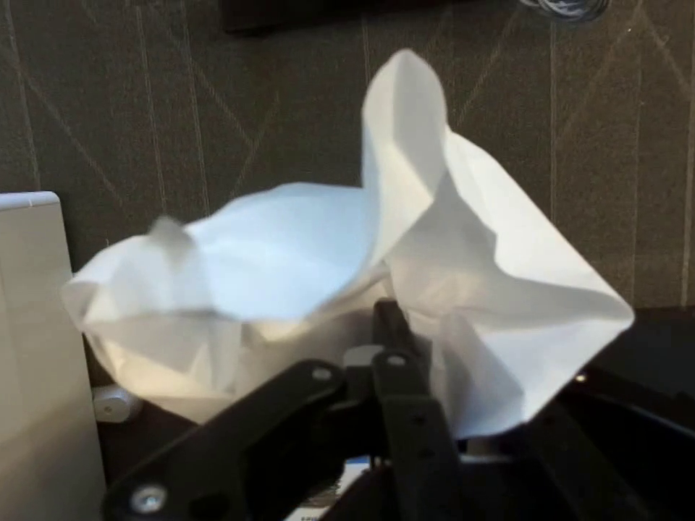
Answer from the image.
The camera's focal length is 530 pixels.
The picture puts the spot at (19, 45) at a depth of 25 centimetres.
In this image, the depth of the spot at (253, 48) is roughly 25 centimetres.
The spot at (268, 72) appears at a camera distance of 25 centimetres.
Along the camera's viewing axis, the spot at (282, 102) is 25 centimetres out.
The z-distance from the camera to the spot at (213, 166) is 26 centimetres.
The distance between the lens and the spot at (685, 149) is 24 centimetres.
The estimated depth of the spot at (133, 108) from the camera is 26 centimetres.
